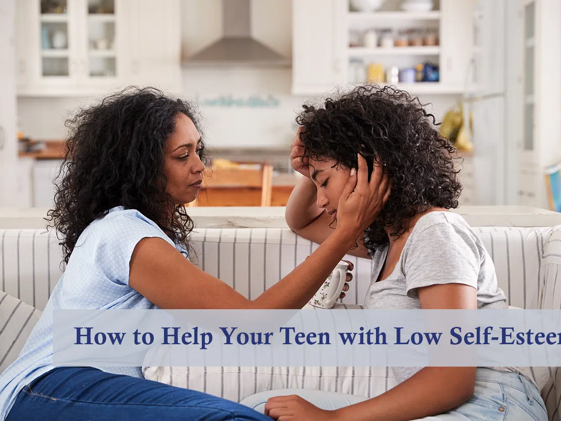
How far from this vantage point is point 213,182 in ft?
9.25

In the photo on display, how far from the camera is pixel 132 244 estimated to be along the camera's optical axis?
1.12 meters

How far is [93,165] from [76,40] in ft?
14.5

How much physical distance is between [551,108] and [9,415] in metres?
3.81

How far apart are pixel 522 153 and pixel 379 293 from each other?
11.8ft

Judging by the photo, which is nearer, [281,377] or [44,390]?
[44,390]

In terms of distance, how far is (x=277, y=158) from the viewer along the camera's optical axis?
5.52 m

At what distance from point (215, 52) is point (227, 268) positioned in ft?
12.7

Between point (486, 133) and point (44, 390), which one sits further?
point (486, 133)

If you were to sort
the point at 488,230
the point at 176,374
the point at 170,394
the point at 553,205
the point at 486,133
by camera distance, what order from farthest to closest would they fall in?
1. the point at 486,133
2. the point at 553,205
3. the point at 488,230
4. the point at 176,374
5. the point at 170,394

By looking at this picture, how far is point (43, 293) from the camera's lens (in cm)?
173

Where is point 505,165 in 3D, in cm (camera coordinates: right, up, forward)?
(165, 33, 450)

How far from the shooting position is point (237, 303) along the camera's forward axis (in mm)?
1087

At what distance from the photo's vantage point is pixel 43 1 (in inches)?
206

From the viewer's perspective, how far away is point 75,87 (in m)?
5.27

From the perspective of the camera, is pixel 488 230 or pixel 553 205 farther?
pixel 553 205

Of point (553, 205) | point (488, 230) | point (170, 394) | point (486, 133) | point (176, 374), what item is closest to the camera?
point (170, 394)

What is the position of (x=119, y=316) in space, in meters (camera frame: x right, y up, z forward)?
(-0.31, -0.21, 1.17)

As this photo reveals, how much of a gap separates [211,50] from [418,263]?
14.9 ft

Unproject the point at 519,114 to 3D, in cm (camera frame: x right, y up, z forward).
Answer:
(172, 69, 441)

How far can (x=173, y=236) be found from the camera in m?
1.37

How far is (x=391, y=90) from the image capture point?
1.30 metres

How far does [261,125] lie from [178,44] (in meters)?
1.03
